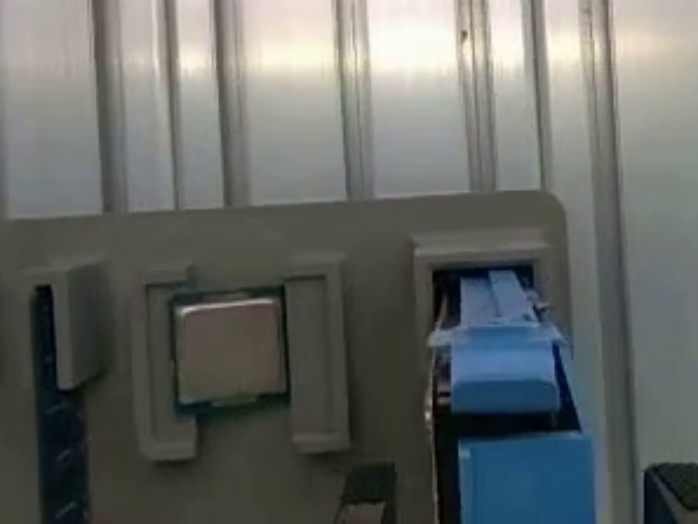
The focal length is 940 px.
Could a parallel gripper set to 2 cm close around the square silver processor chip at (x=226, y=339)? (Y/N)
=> N
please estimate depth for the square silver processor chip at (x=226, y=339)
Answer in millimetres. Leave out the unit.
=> 284
